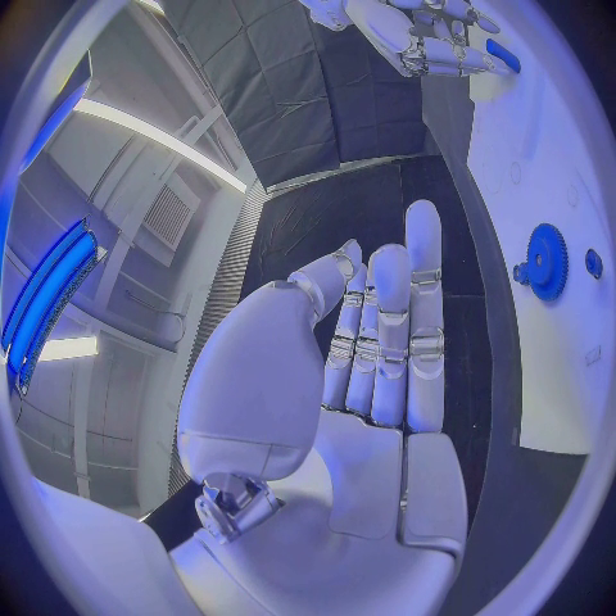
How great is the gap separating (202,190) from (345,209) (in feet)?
5.86

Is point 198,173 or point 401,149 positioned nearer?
point 401,149

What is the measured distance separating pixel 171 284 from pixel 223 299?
2.844 feet

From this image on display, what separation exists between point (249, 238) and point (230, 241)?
0.888ft

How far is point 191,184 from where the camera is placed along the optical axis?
1.54 meters

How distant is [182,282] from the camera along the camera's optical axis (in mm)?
1501

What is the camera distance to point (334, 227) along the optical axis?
1036 mm

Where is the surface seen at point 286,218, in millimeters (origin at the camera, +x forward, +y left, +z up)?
(1241, 190, 550)

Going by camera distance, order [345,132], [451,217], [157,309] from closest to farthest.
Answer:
[451,217] → [345,132] → [157,309]

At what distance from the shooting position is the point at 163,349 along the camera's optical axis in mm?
1302

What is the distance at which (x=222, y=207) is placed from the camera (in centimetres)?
176.3

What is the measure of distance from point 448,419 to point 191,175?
2741 mm

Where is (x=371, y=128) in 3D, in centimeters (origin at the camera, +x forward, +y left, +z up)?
(98.6, -44.2, 107.5)

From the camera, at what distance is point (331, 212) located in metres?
1.09

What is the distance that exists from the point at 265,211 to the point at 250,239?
25.0 cm

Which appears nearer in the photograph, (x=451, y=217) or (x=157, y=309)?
(x=451, y=217)

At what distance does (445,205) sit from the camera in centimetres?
82.3

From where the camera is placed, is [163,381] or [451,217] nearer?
[451,217]

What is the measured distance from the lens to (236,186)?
65.48 inches

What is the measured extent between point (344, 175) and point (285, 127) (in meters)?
0.53

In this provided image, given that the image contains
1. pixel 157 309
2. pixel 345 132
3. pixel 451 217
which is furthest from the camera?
pixel 157 309

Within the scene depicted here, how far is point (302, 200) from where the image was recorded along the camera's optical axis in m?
1.24

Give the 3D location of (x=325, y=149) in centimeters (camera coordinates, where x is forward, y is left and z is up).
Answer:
(109.5, -10.0, 96.0)
